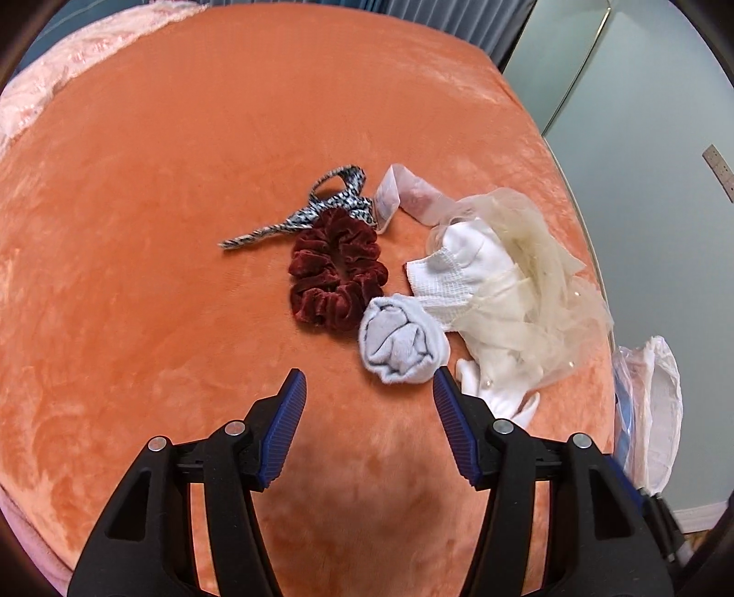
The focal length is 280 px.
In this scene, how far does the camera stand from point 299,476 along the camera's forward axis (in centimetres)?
14.6

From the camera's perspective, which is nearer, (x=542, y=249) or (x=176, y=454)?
(x=176, y=454)

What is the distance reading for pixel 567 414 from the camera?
20.1 cm

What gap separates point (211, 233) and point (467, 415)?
217mm

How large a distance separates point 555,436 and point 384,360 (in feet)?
0.602

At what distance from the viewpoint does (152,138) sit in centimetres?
22.8

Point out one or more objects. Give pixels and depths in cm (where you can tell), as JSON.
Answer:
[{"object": "tag", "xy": [404, 193], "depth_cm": 23.6}, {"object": "rolled-up pale grey sock", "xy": [402, 342], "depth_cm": 15.2}, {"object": "dark red velvet scrunchie", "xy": [337, 280], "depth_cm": 19.2}, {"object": "black-and-white patterned ribbon tie", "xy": [317, 207]}]

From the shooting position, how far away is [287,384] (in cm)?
10.3

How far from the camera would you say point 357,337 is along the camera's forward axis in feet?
0.633

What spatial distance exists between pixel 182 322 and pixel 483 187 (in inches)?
13.17

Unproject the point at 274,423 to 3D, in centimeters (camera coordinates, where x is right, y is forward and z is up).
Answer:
(-3.0, 8.0, -4.0)

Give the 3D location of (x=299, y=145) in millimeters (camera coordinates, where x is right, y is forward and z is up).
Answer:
(-73, 262, 161)

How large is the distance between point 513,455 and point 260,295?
0.586ft

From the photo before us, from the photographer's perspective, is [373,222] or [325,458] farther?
[373,222]

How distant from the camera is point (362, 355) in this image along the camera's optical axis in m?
0.166

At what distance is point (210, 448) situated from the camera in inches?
2.47

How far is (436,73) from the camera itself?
459 mm

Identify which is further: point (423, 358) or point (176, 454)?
point (423, 358)
